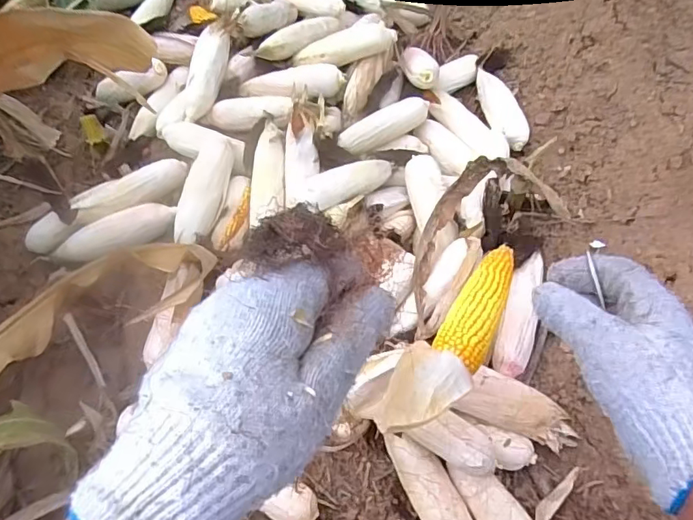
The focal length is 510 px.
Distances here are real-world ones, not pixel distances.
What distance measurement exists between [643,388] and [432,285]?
0.46 metres

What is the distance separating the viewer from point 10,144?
0.89 metres

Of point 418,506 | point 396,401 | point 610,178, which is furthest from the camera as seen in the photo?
point 610,178

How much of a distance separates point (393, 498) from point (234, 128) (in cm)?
69.3

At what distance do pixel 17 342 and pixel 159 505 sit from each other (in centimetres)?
63.2

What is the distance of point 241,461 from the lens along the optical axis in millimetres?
192

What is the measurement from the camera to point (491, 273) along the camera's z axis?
1.944 ft

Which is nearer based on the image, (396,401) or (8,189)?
(396,401)

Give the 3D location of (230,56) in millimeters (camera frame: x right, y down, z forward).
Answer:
(-226, -397, 1000)

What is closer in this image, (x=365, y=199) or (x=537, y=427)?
(x=537, y=427)

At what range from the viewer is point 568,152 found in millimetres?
895

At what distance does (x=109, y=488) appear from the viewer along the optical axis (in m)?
0.19

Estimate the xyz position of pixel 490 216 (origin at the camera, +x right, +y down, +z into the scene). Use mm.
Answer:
(225, -69, 798)

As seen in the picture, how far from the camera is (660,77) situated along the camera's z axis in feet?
2.95

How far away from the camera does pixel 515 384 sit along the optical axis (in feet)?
2.22

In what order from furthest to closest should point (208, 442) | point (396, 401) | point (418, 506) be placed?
point (418, 506), point (396, 401), point (208, 442)

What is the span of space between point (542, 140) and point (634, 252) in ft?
0.88

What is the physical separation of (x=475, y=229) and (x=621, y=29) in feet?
1.68

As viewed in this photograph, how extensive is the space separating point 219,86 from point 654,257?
0.81 m

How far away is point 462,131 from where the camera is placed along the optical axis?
0.94 metres

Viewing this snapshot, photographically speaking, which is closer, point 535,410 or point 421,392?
point 421,392

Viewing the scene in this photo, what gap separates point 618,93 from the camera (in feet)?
2.97

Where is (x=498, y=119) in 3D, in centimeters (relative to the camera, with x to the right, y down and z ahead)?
(27.8, -25.6, 93.6)
